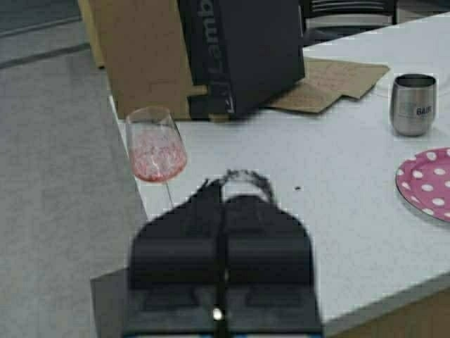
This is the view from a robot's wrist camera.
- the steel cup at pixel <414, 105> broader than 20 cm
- no
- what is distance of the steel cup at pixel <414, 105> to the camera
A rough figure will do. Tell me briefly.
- Depth: 82 cm.
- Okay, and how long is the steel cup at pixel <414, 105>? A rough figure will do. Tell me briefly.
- That's around 12 cm.
